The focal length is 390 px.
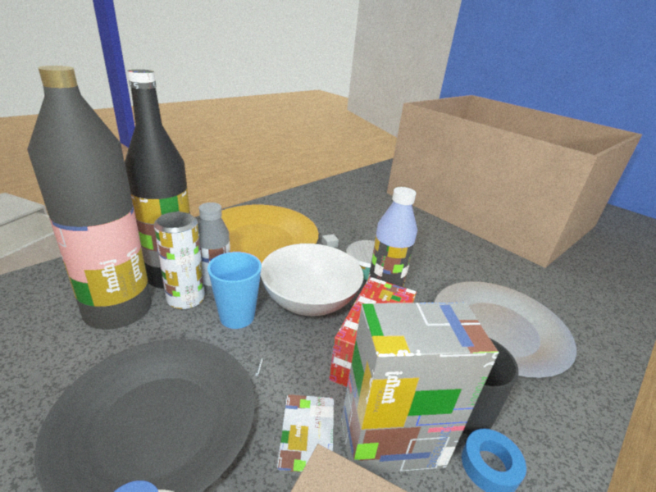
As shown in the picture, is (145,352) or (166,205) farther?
(166,205)

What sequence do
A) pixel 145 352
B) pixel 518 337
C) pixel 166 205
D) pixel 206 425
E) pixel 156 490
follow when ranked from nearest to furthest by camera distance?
pixel 156 490 < pixel 206 425 < pixel 145 352 < pixel 166 205 < pixel 518 337

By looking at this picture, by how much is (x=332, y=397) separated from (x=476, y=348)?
20.8 cm

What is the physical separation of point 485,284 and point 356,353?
378mm

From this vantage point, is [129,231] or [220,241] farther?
[220,241]

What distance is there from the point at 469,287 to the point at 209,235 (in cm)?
42.2

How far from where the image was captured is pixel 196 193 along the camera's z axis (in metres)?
2.614

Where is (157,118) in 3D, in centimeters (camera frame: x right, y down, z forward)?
(-21.5, -16.1, 48.5)

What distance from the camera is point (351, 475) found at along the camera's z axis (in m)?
0.311

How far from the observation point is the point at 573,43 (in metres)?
0.995

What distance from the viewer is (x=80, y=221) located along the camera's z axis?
1.392 feet

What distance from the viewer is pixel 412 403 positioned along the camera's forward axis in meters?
0.326

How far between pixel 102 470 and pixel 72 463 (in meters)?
0.027

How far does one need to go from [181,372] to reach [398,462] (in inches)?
10.27

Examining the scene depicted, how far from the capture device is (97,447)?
37.4cm

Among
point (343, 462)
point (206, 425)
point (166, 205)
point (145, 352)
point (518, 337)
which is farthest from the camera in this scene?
point (518, 337)

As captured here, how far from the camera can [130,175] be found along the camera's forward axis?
497mm

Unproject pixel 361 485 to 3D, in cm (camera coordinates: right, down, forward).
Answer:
(2.6, 19.0, 30.6)

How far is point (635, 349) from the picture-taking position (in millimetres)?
566

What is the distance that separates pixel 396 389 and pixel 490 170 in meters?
0.586

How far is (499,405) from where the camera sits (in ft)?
1.331

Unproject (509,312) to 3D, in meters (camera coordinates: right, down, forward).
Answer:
(0.287, 0.104, 0.609)

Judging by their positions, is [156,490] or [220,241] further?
[220,241]
